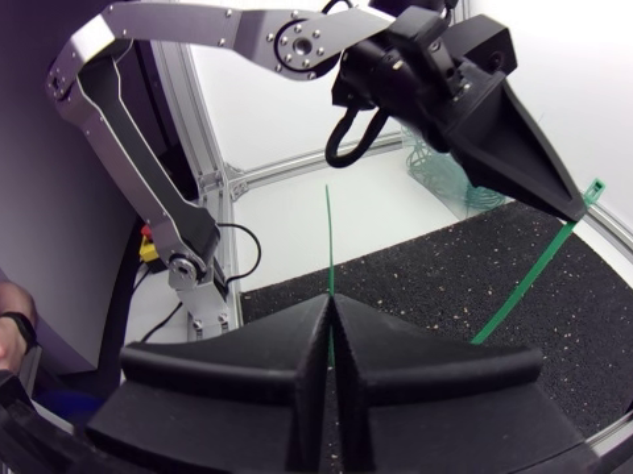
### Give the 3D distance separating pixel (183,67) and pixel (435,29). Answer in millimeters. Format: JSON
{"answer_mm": 594}

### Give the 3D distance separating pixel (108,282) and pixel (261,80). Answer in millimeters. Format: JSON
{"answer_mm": 1737}

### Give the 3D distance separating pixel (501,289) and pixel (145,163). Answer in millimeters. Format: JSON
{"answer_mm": 484}

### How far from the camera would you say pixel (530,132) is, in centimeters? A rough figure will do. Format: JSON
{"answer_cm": 11}

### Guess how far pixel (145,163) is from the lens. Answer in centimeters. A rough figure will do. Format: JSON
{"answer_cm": 28}

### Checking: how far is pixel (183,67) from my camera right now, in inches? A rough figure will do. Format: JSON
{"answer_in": 20}

